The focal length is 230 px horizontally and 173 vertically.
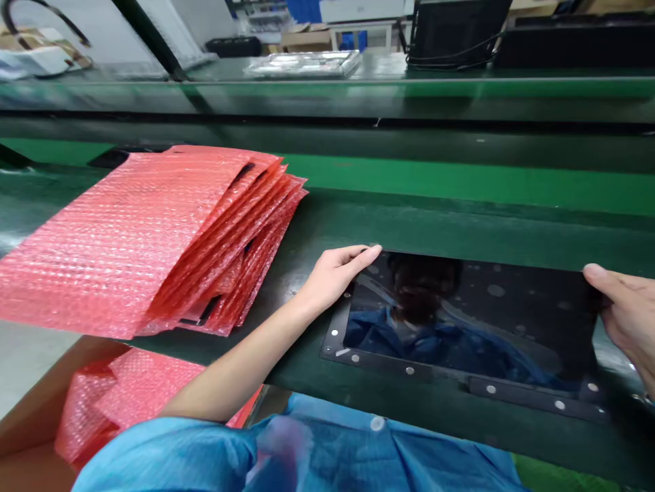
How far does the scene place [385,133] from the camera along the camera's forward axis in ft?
2.154

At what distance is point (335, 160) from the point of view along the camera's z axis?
48.9 cm

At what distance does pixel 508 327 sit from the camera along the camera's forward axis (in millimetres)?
213

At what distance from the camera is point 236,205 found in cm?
28.3

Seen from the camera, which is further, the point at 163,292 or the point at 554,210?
the point at 554,210

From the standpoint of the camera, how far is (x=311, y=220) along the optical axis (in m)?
0.391

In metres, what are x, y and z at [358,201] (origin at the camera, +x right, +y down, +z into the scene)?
(0.055, -0.102, 0.393)

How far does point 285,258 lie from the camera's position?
0.360 m

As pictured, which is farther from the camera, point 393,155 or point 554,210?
point 393,155

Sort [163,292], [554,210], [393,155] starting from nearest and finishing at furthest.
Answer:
1. [163,292]
2. [554,210]
3. [393,155]

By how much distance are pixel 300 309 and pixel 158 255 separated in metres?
0.150

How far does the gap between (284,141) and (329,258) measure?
0.746m

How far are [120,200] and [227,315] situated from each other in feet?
0.721

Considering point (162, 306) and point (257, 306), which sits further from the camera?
point (257, 306)

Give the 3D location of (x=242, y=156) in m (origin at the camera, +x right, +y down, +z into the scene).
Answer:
(-0.109, -0.154, 0.305)

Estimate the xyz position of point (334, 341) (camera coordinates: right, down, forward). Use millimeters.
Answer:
(9, 149, 269)

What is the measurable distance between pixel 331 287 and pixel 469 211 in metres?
0.285

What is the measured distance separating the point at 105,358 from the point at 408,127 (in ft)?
3.684

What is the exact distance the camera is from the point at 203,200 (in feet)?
0.871

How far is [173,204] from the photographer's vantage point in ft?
0.882

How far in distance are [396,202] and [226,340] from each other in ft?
1.199

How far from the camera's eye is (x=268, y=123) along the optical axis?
72.2cm

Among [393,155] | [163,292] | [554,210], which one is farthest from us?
[393,155]
